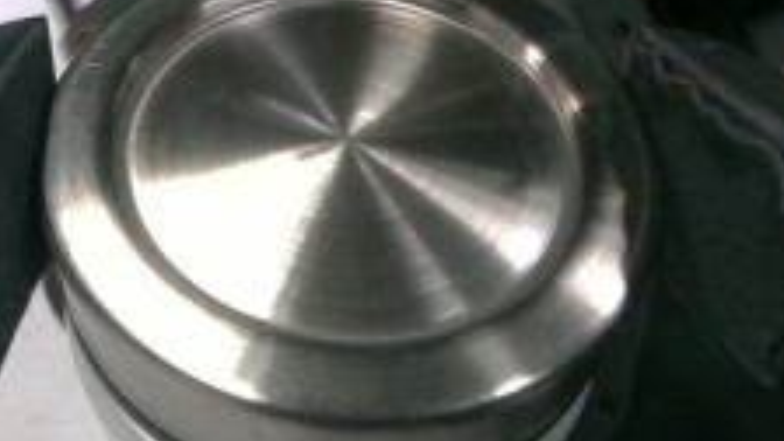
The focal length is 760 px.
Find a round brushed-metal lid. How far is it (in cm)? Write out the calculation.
Location: (337, 201)
Opposite edges: (50, 220), (635, 220)
Span in the image = 635 − 50 = 585 px
Actual span ≈ 6.3 cm
Depth = focal length × actual span ÷ span in the image = 760 × 6.3 ÷ 585 = 8.2 cm
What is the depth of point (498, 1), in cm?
9.9
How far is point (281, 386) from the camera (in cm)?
7.0
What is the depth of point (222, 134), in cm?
8.7
